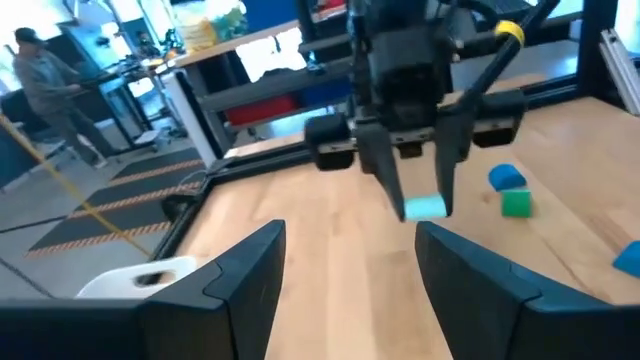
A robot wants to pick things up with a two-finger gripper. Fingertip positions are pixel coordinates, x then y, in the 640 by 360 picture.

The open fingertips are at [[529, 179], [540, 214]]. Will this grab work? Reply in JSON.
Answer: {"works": false, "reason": "slips"}

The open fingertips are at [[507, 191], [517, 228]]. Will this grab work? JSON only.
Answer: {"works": true}

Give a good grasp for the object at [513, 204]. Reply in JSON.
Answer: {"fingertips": [[493, 209], [540, 206]]}

